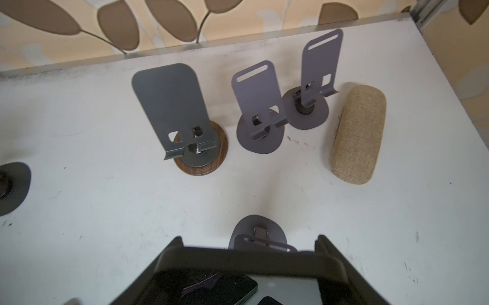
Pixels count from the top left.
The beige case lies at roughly 0.26 m from the camera.
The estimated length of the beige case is 0.16 m.
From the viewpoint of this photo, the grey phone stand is 0.24 m away.
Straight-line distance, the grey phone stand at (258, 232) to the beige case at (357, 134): 0.20 m.
